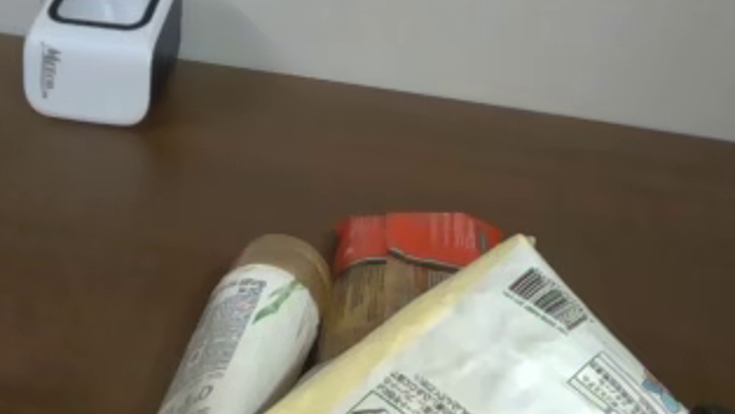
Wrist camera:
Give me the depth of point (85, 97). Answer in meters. 0.510 meters
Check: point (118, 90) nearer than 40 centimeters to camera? no
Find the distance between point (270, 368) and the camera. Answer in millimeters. 288 millimeters
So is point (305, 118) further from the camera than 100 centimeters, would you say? no
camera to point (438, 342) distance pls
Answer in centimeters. 25.6 centimeters
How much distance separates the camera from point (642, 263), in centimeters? 46.6 centimeters
